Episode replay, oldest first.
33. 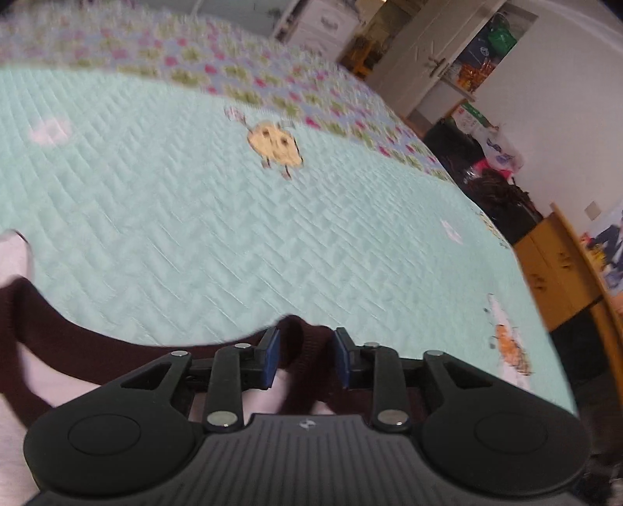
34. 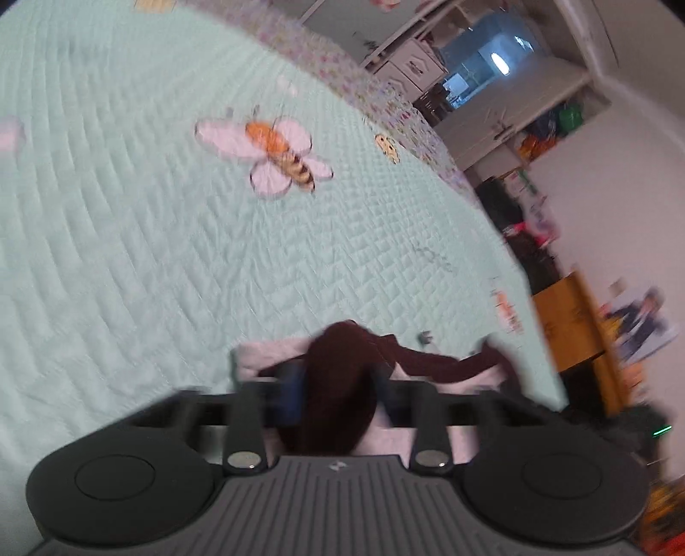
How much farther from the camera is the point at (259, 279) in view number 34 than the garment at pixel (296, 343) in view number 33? 6.0 cm
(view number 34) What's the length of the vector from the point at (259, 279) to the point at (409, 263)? Around 23.5 cm
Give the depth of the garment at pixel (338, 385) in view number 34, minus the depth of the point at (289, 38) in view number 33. -129.2 cm
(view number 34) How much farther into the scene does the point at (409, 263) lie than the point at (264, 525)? Around 35.5 cm
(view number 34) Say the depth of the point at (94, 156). Around 16.2 cm
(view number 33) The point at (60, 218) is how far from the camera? Around 14.2 cm
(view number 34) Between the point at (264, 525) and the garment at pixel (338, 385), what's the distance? Around 10.4 cm
